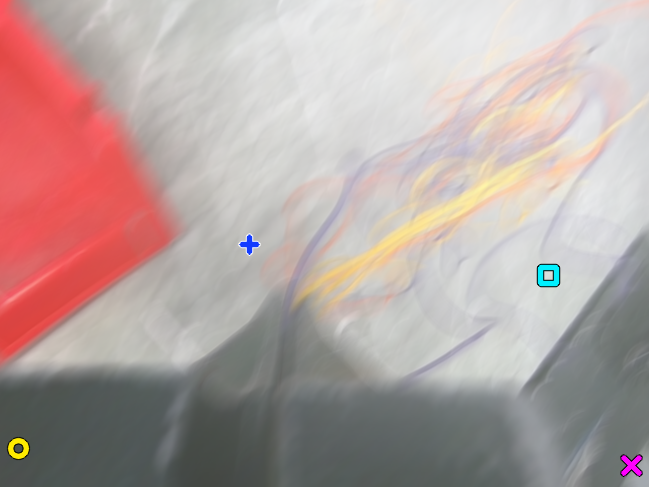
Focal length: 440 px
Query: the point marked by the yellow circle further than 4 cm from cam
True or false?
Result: False.
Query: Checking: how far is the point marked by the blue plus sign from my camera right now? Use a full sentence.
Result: From the lens, the point marked by the blue plus sign is about 26 cm away.
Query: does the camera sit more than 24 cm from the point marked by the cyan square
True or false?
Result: True.
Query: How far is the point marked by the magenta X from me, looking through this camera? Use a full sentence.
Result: Measured from the camera, the point marked by the magenta X is 36 cm away.
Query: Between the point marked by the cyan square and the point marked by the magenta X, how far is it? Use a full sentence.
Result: The point marked by the magenta X and the point marked by the cyan square sit about 17 cm from each other.
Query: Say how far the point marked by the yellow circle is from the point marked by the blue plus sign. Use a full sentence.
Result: Going straight from the point marked by the yellow circle to the point marked by the blue plus sign covers 23 cm.
